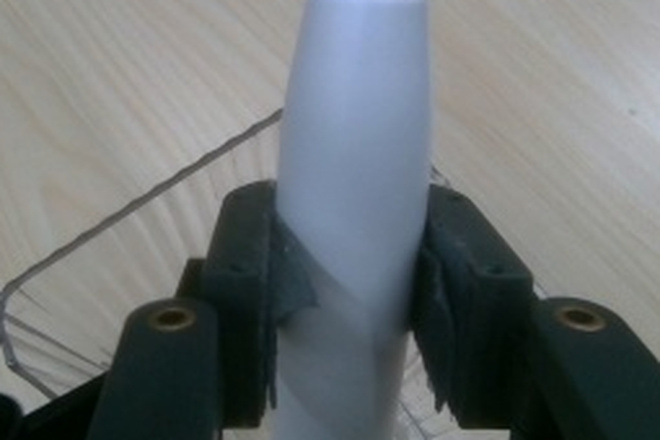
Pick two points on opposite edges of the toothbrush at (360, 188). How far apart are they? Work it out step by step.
Real size ≈ 2.3 cm
Endpoints: (277, 187), (427, 190)
Size in the image = √((427 − 277)² + (190 − 187)²) = 150 px
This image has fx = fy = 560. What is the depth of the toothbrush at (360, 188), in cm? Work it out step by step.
Distance = focal length × real size / size in the image = 560 × 2.3 / 150 = 8.6 cm
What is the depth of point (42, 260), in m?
0.227
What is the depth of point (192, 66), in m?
0.275
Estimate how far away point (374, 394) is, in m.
0.093
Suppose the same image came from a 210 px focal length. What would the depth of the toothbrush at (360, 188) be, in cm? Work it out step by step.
Distance = focal length × real size / size in the image = 210 × 2.3 / 150 = 3.2 cm
